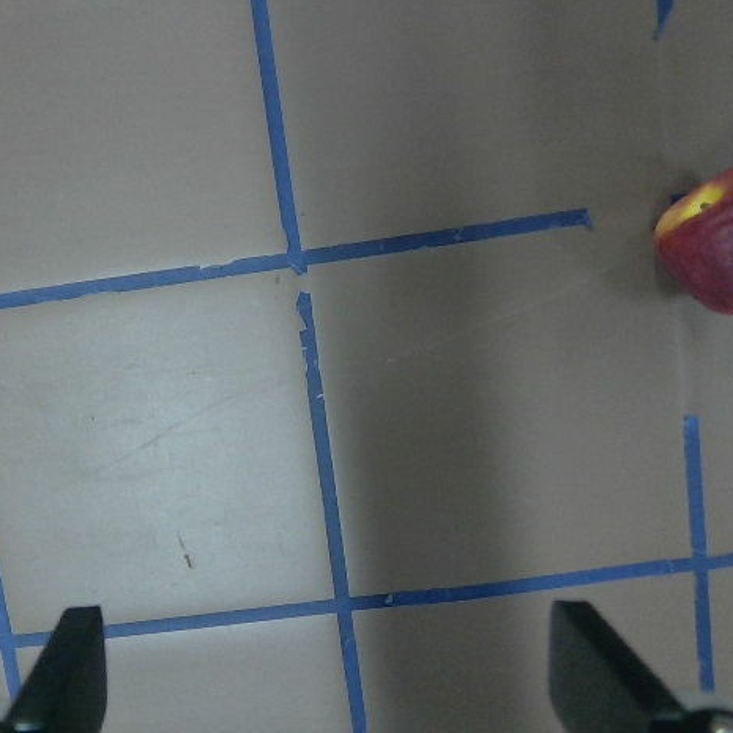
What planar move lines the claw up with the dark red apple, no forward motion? I'd say 22.9 centimetres to the right and 9.6 centimetres up.
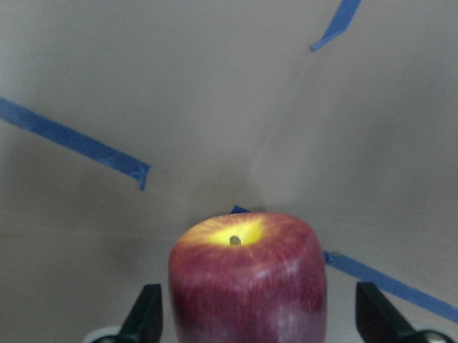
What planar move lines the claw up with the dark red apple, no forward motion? I'd say 0.6 centimetres to the left and 2.1 centimetres up.
